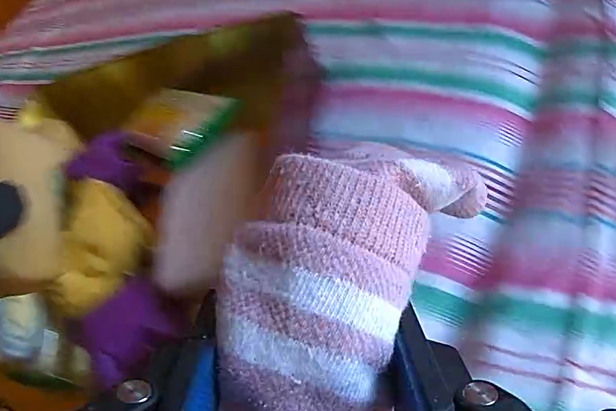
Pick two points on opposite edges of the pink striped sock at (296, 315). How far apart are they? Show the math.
Real size ≈ 4.0 cm
Endpoints: (220, 284), (391, 354)
Size in pixels = √((391 - 220)² + (354 - 284)²) = 185 px
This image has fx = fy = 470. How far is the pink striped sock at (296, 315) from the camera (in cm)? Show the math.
Distance = focal length × real size / size in pixels = 470 × 4.0 / 185 = 10.2 cm
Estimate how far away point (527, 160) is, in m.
0.231
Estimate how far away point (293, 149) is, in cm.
23.9
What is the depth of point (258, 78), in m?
0.326
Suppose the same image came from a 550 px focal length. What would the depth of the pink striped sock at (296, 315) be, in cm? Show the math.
Distance = focal length × real size / size in pixels = 550 × 4.0 / 185 = 11.9 cm
